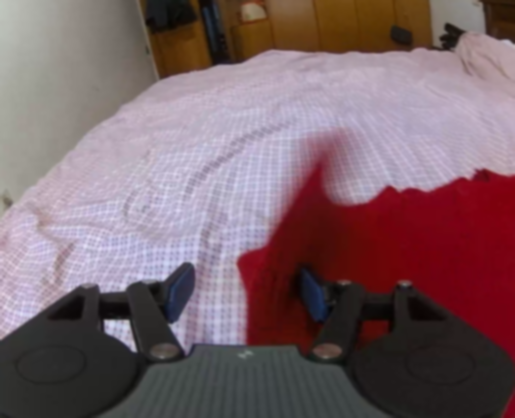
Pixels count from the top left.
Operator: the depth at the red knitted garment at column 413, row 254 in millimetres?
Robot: 199 mm
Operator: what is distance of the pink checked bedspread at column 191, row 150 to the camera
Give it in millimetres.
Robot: 412 mm
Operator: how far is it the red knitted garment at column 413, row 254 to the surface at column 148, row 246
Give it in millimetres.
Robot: 242 mm
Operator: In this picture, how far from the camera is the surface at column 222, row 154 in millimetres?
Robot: 370 mm
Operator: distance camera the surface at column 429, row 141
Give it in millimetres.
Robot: 341 mm
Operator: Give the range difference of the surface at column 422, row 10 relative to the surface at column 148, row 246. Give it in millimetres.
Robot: 1535 mm
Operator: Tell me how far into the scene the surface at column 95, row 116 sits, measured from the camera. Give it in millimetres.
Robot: 1841 mm
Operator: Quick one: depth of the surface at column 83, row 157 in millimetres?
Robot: 521 mm
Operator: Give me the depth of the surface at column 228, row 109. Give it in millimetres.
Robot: 561 mm
